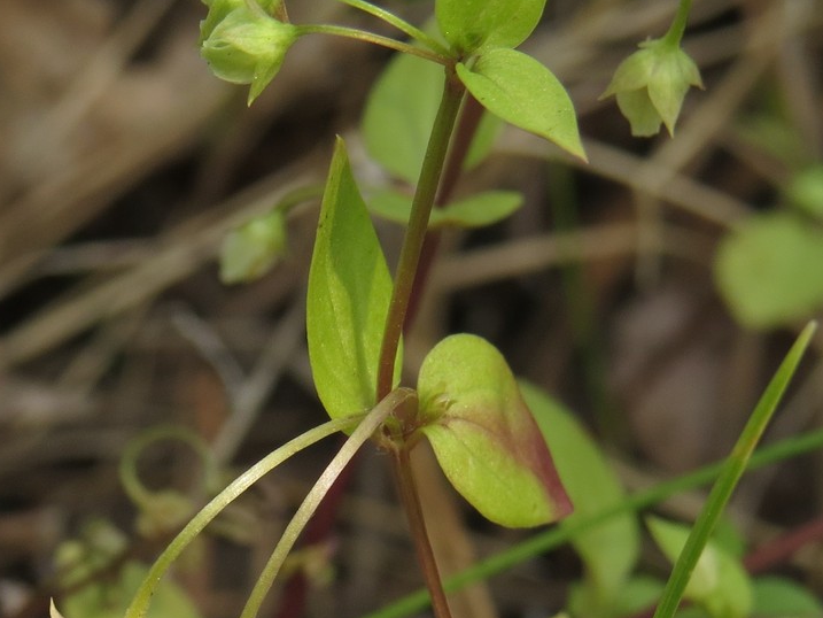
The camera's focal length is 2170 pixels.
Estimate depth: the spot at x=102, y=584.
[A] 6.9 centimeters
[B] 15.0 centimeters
B
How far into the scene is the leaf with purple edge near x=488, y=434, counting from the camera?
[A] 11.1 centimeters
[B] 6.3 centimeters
A
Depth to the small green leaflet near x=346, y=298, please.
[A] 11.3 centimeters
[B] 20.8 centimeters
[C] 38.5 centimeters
A
